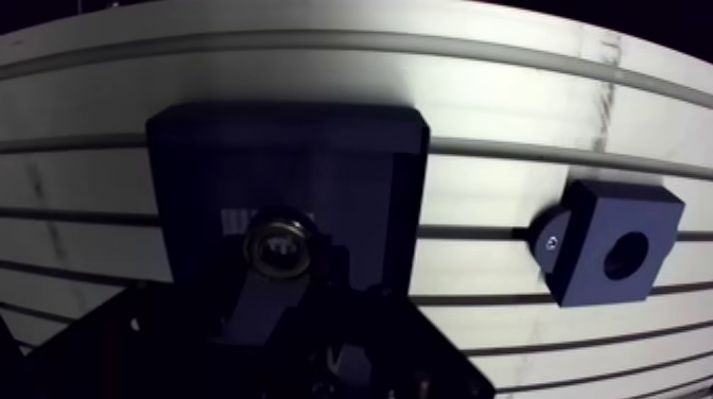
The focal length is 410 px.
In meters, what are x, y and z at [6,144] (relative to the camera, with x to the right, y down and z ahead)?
(-0.235, -0.045, 0.200)

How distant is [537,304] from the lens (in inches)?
9.83

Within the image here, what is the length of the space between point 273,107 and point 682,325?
1.252ft

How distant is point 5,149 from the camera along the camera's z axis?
20.1 centimetres

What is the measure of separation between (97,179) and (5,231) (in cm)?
11.8

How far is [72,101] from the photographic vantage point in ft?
0.607

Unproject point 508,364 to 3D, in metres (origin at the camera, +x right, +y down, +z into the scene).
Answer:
(0.119, 0.117, 0.278)

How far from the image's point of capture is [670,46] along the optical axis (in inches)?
6.56

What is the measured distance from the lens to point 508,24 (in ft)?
0.557

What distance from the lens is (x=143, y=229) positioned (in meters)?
0.224

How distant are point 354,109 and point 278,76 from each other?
0.041m

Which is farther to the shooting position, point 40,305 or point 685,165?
point 40,305

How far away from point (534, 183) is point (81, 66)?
10.18 inches

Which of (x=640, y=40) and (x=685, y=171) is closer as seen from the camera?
(x=640, y=40)

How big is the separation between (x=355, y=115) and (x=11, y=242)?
27.9cm

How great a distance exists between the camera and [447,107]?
19.0 cm

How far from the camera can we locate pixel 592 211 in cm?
18.9

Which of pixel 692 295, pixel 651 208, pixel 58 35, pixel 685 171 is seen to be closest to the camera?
pixel 58 35

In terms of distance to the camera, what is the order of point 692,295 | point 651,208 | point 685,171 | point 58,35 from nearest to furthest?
point 58,35
point 651,208
point 685,171
point 692,295

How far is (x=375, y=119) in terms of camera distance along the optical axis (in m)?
0.168

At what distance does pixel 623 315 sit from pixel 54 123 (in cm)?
41.6

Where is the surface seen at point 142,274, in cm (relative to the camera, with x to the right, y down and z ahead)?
(-13.7, 4.2, 23.9)

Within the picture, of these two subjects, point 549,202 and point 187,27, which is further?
point 549,202
